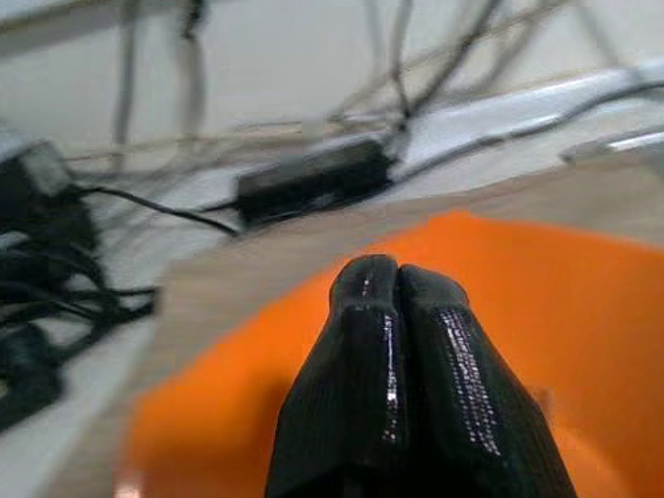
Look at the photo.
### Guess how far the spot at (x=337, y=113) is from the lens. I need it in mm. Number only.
471

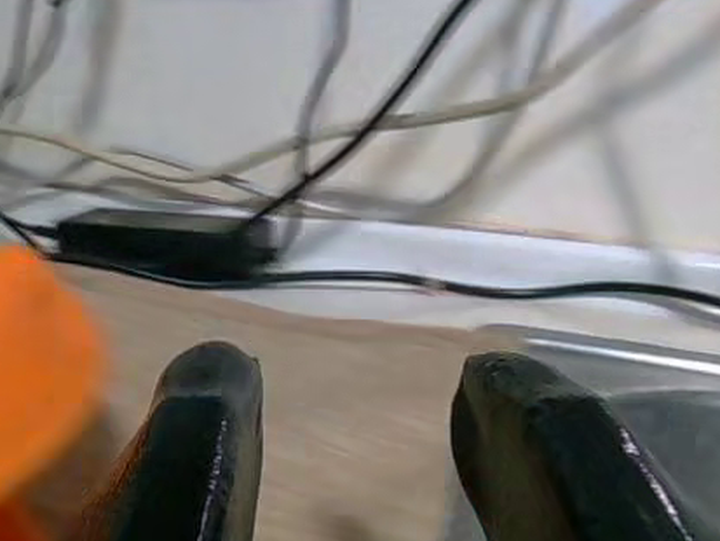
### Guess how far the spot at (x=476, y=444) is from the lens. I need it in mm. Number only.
95

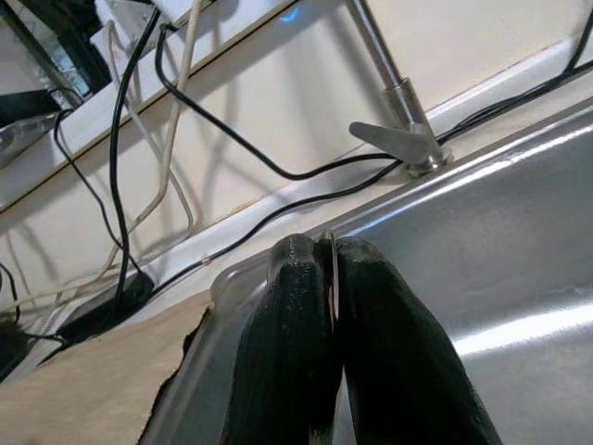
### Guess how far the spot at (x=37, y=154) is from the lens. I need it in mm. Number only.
447

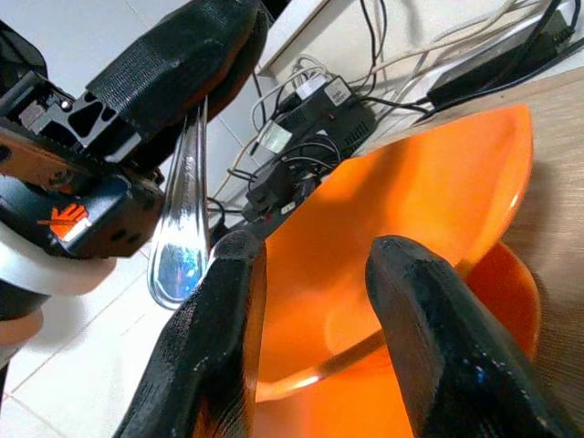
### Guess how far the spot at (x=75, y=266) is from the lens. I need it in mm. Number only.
120

